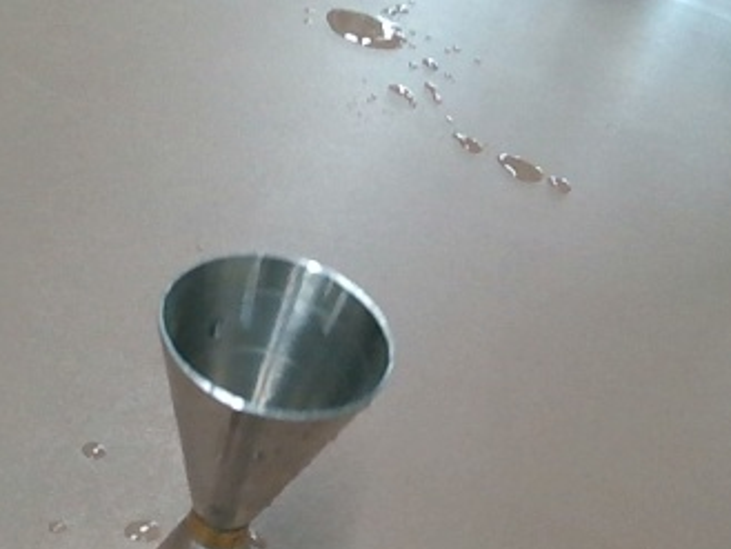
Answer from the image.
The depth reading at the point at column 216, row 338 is 18.7 cm.
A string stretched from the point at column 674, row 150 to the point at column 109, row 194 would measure 43.2 cm.
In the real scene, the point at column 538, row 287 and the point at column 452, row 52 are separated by 27.8 cm, point to point.
